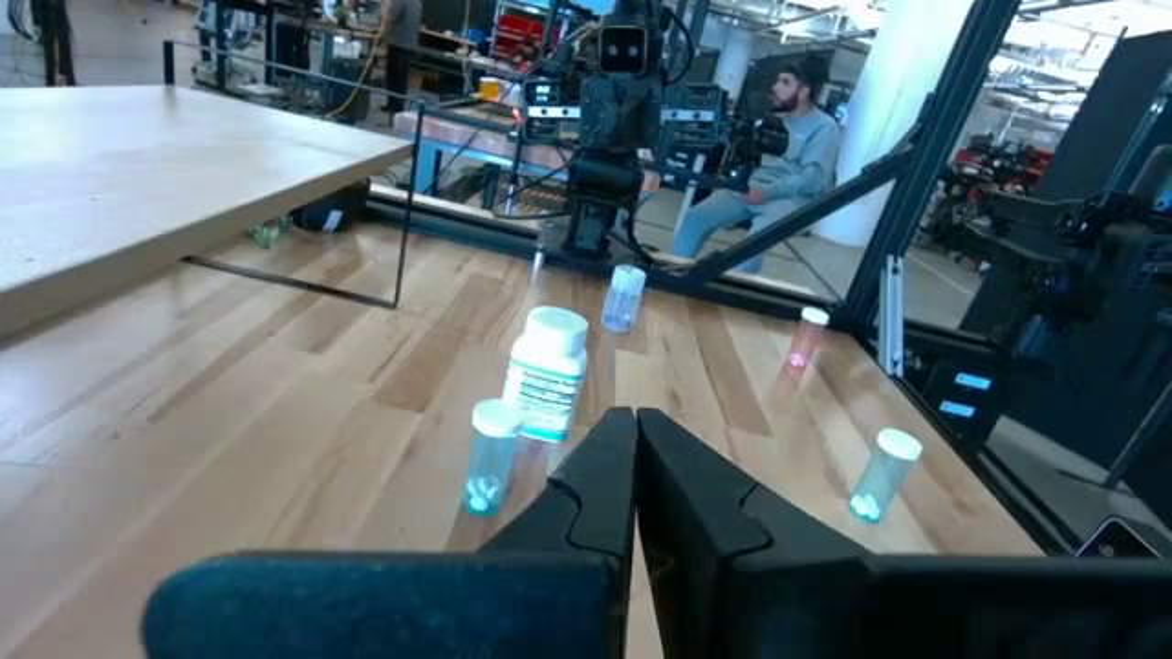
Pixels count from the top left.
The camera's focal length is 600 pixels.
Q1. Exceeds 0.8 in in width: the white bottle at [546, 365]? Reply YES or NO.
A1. YES

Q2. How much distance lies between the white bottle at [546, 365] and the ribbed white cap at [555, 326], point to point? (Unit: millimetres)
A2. 25 mm

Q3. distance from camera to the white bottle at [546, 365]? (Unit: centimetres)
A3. 37.6 cm

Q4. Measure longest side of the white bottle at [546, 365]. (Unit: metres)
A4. 0.088 m

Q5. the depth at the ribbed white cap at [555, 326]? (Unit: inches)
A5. 14.8 in

